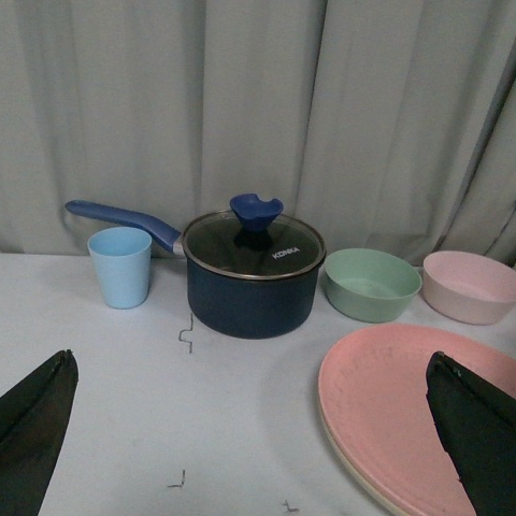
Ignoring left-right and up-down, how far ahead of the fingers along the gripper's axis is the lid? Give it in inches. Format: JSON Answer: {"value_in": 13.6}
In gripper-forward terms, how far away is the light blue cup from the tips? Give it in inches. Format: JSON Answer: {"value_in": 14.2}
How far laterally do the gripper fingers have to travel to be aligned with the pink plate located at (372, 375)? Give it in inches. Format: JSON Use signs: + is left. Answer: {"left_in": -6.5}
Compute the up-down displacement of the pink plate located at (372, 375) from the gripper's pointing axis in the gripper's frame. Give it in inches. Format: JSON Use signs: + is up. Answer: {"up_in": -9.8}
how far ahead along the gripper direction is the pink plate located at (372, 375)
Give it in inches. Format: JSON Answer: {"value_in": 9.6}
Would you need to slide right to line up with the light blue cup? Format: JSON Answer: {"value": false}
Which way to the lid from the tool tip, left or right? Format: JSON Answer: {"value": "right"}
